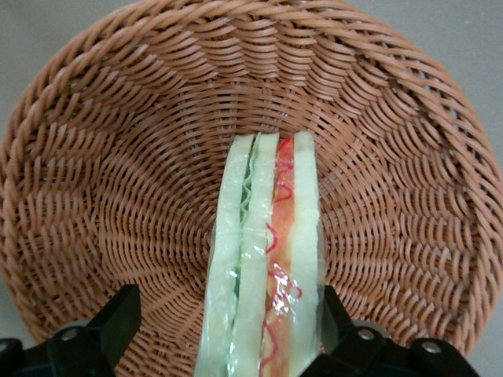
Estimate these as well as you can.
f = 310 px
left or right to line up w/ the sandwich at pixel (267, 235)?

Right.

